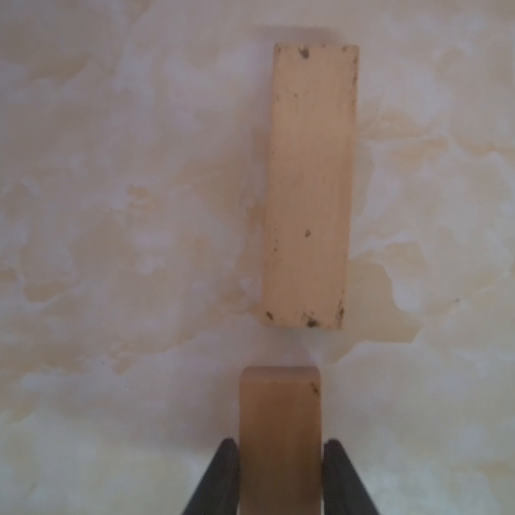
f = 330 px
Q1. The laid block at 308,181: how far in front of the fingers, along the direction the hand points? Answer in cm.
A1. Roughly 3.1 centimeters.

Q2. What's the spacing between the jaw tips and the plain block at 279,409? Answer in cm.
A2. Estimated at 1.8 centimeters.

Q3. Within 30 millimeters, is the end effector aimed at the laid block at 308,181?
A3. no

